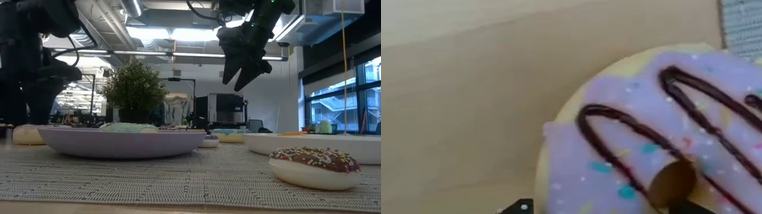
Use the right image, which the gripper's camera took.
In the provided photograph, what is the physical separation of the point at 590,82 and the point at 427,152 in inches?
2.23

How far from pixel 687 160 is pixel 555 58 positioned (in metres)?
0.051

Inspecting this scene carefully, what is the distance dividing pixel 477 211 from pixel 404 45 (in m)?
0.057

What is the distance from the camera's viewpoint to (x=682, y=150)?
0.098 m

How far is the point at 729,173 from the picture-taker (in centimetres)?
10.1

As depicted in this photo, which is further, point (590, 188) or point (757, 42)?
point (757, 42)

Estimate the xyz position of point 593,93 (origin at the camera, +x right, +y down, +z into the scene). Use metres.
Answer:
(0.006, -0.003, 0.100)

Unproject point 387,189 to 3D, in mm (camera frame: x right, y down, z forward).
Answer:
(-60, 26, 116)

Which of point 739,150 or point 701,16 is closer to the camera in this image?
point 739,150

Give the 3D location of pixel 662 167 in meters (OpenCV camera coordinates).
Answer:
(0.023, 0.016, 0.098)

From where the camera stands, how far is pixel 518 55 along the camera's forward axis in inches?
4.66

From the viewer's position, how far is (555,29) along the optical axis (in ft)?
0.391

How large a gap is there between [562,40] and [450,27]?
0.034 metres

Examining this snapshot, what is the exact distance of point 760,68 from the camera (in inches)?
4.06

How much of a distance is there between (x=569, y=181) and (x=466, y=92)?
0.148ft

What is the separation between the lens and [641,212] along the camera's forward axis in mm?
98

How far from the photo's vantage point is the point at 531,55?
0.391 feet

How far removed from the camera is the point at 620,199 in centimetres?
9.7

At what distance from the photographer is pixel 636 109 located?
96 mm

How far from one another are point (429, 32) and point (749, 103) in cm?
9.2

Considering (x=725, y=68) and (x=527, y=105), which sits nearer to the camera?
(x=725, y=68)
